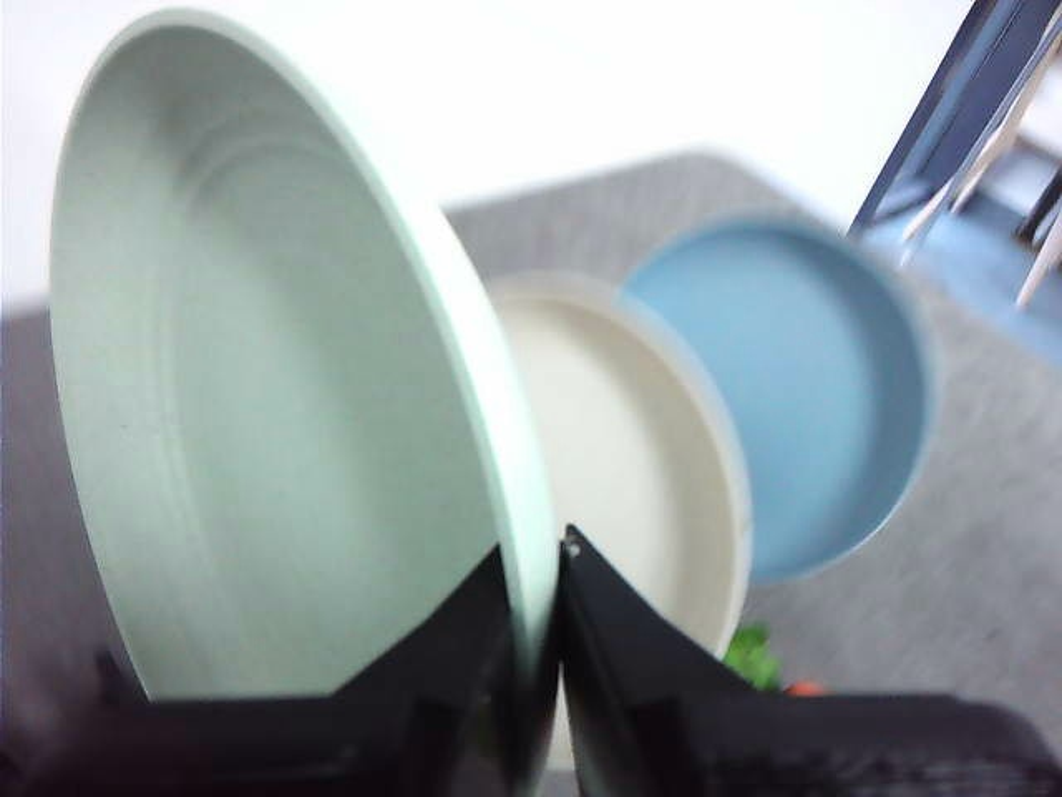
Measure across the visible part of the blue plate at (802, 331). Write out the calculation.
Actual size ~ 18.7 cm
Edge pixels: (732, 222), (871, 533)
Size in pixels = sqrt((871 - 732)**2 + (533 - 222)**2) = 341 px
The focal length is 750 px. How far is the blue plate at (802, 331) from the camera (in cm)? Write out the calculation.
Depth = focal length * actual size / size in pixels = 750 * 18.7 / 341 = 41.1 cm
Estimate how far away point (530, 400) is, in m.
0.349
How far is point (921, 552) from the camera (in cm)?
52.6
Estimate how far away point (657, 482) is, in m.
0.310
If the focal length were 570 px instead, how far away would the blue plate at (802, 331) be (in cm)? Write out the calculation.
Depth = focal length * actual size / size in pixels = 570 * 18.7 / 341 = 31.3 cm
